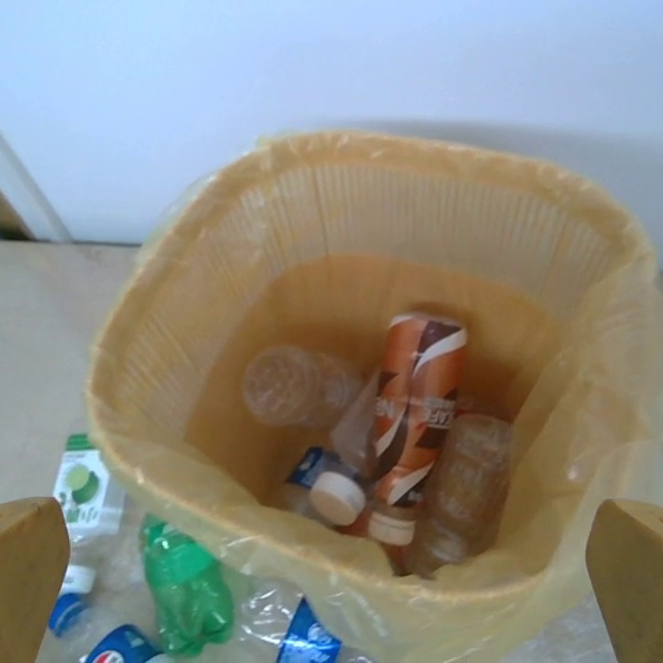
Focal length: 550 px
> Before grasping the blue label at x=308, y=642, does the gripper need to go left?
Yes.
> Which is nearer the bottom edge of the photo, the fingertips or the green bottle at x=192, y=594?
The green bottle at x=192, y=594.
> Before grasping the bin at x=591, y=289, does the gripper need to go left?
No.
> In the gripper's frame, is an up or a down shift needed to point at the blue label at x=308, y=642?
down
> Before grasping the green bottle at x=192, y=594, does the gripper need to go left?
Yes.
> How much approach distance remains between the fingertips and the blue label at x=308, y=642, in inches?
7.4
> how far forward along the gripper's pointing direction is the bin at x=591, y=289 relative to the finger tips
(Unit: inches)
7.5
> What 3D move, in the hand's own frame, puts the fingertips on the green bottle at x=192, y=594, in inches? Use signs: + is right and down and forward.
(-4.2, 12.1, 8.6)
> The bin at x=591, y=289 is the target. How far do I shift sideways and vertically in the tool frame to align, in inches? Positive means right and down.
(5.3, 1.4)
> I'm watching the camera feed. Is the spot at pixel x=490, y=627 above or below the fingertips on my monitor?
Below.
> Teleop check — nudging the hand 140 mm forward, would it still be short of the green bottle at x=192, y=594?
Yes.
